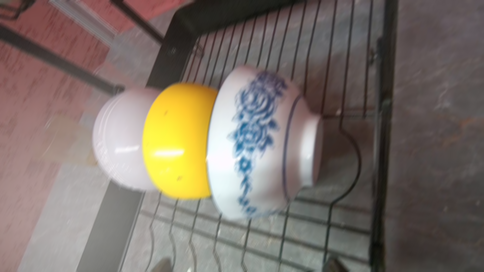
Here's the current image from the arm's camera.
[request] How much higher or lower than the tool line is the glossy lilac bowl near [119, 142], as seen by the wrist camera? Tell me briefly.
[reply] I'd say 7 millimetres up.
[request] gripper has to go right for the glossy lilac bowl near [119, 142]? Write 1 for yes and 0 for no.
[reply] 0
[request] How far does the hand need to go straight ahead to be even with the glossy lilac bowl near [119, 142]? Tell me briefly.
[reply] Looks like 120 millimetres.
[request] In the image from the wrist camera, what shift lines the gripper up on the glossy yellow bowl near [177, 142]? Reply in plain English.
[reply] 51 millimetres left and 21 millimetres up in the end effector's frame.
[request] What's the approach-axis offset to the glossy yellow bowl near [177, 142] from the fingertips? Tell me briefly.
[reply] It's 88 millimetres.
